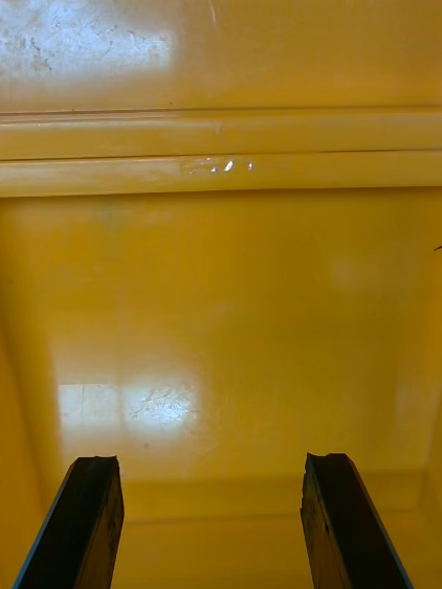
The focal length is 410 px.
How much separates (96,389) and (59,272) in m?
0.088

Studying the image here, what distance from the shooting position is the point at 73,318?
26.5 centimetres

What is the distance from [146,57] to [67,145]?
8.0 cm

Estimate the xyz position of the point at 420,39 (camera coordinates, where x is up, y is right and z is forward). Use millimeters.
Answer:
(136, 106, 211)

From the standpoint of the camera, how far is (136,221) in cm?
24.2

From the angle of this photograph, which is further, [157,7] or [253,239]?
[253,239]

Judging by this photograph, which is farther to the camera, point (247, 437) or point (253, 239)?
point (247, 437)

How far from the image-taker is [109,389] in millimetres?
288

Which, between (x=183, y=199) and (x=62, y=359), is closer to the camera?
(x=183, y=199)

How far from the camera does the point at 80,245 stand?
24.6 cm

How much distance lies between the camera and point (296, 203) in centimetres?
24.2

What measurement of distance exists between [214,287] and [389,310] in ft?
0.381

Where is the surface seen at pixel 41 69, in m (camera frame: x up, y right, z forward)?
(0.120, -0.096, 0.210)

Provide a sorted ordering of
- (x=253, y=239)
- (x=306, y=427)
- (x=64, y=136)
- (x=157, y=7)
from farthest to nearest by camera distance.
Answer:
(x=306, y=427) → (x=253, y=239) → (x=157, y=7) → (x=64, y=136)

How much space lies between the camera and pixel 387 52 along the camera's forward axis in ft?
0.700

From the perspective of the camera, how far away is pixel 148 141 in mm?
167

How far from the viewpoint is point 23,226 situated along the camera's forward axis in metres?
0.240

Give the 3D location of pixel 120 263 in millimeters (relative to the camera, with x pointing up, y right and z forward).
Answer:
(19, -61, 252)

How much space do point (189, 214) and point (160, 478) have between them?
0.677 ft

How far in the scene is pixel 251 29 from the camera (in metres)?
0.207

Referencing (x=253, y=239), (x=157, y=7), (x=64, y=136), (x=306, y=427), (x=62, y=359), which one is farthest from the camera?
(x=306, y=427)

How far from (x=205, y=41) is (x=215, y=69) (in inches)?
0.57

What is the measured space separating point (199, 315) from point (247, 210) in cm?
7.4
